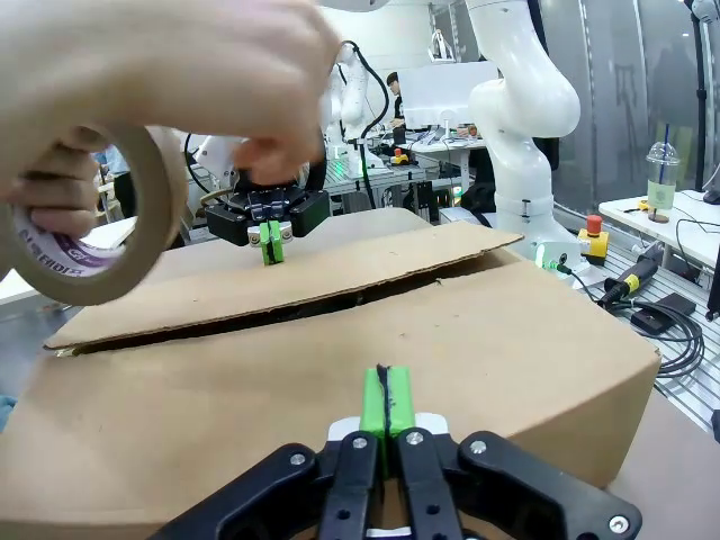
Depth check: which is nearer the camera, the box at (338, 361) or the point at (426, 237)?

the box at (338, 361)

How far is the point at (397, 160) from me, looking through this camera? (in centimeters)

244 cm

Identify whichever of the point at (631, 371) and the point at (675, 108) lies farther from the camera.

the point at (675, 108)

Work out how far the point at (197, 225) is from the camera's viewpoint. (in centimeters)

444 cm

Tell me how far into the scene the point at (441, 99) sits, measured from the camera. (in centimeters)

218 cm

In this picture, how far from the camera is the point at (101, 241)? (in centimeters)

103 cm

